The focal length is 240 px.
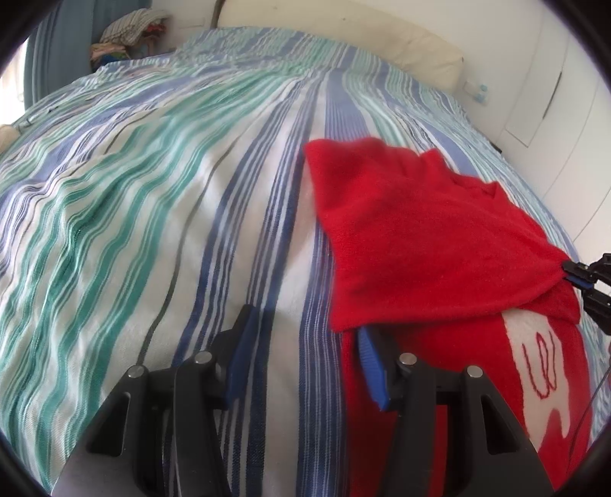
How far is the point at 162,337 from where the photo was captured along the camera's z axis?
0.225ft

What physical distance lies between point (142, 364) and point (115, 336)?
0.015 meters

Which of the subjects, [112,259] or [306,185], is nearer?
[112,259]

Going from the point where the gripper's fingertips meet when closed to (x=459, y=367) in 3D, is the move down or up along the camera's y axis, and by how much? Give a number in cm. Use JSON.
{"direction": "down", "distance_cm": 2.1}

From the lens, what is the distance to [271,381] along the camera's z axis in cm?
7.3

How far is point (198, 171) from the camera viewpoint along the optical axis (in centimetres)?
13.2

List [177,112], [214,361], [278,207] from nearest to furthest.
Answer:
[214,361], [278,207], [177,112]

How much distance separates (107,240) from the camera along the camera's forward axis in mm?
84

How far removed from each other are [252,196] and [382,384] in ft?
0.363

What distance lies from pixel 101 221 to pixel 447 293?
18.8cm

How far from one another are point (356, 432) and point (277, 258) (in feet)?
0.264

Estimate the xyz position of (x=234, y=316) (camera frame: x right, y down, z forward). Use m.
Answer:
(-0.025, 0.023, 0.083)

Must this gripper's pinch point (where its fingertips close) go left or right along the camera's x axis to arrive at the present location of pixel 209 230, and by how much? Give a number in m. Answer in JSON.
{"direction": "left", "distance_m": 0.043}

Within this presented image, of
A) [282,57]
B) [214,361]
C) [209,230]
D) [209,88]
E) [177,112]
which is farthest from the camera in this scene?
[282,57]

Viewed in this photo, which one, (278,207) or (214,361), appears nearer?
(214,361)

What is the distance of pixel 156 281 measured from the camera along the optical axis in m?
0.081

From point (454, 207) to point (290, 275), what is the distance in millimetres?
147

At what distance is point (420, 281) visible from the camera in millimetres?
109

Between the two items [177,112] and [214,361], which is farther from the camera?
[177,112]

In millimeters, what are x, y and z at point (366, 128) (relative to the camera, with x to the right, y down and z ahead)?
(76, -147, 243)

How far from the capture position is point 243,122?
190mm

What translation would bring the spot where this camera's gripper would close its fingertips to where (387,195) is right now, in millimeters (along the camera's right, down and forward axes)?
(54, -71, 8)

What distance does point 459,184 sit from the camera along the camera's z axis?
0.703 feet

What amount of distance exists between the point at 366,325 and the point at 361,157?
12.1 cm

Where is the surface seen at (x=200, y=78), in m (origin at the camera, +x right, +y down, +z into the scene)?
(-0.184, -0.316, 0.311)

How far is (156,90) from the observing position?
24.8 centimetres

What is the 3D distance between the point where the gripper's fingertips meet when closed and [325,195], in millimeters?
69
